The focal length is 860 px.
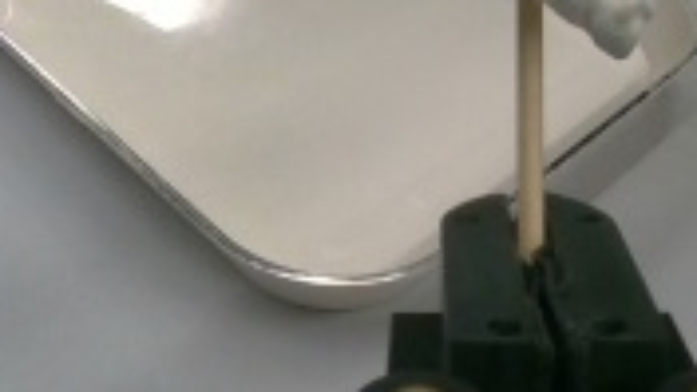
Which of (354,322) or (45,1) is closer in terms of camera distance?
(354,322)

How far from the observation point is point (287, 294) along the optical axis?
0.164m

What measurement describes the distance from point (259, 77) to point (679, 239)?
0.108 m

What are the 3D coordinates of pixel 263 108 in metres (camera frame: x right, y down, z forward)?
(-0.019, -0.020, 0.207)

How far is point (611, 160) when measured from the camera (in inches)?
8.24

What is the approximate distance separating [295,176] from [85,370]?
0.061m

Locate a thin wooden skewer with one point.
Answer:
(532, 116)

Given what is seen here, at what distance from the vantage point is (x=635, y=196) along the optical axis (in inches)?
7.93

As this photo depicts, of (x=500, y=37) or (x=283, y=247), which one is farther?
(x=500, y=37)

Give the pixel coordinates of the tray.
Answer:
(188,192)

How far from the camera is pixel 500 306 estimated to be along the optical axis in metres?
0.084

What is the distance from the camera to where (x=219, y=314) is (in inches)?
6.67

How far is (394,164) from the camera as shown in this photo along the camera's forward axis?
198 millimetres

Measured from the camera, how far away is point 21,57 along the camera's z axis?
18.8 cm

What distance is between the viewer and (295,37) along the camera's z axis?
0.225m

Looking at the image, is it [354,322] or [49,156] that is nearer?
[354,322]

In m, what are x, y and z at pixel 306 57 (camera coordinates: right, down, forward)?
(-0.010, -0.035, 0.221)

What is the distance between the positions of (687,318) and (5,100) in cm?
16.0
